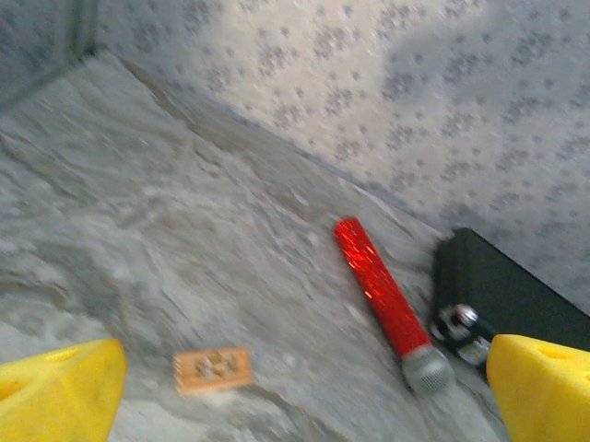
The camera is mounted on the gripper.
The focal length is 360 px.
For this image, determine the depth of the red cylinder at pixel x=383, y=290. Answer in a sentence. The distance from the camera to the red cylinder at pixel x=383, y=290 is 16.9 inches.
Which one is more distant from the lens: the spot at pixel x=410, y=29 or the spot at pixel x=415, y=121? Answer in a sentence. Measured from the camera, the farther of the spot at pixel x=410, y=29 and the spot at pixel x=415, y=121 is the spot at pixel x=415, y=121.
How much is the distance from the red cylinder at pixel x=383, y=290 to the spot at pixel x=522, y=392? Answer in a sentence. The straight-line distance between the red cylinder at pixel x=383, y=290 and the spot at pixel x=522, y=392 is 14.0 inches.
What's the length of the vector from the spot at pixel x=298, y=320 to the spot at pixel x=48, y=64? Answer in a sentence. A string stretched from the spot at pixel x=298, y=320 to the spot at pixel x=48, y=64 would measure 17.1 inches.
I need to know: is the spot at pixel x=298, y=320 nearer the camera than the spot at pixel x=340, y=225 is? Yes.
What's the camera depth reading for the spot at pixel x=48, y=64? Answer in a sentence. Looking through the camera, the spot at pixel x=48, y=64 is about 17.4 inches away.
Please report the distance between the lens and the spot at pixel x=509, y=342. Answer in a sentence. The scene depth at the spot at pixel x=509, y=342 is 3.3 inches.
